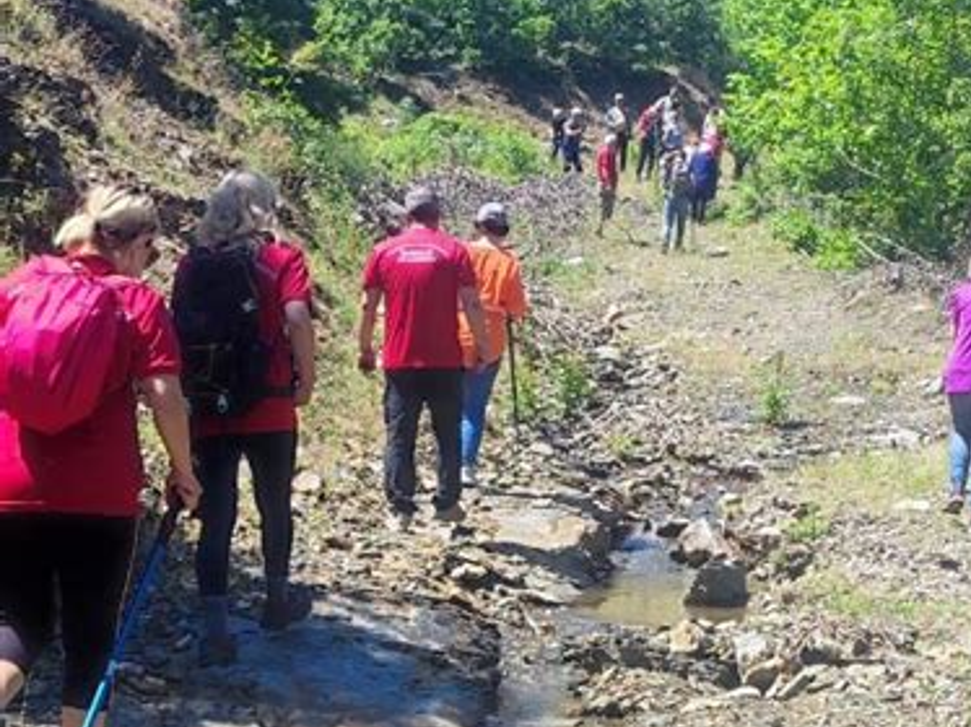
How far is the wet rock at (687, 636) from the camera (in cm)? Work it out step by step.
Opposite edges: (667, 635), (706, 635)
True size ≈ 20.7 cm
Size in the image = 706 - 667 = 39 px
Focal length ≈ 1560 px
Depth = focal length * true size / size in the image = 1560 * 20.7 / 39 = 828.0 cm
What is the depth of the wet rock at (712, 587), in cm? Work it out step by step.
Opposite edges: (684, 596), (749, 596)
True size ≈ 38.7 cm
Size in the image = 749 - 684 = 65 px
Depth = focal length * true size / size in the image = 1560 * 38.7 / 65 = 928.8 cm
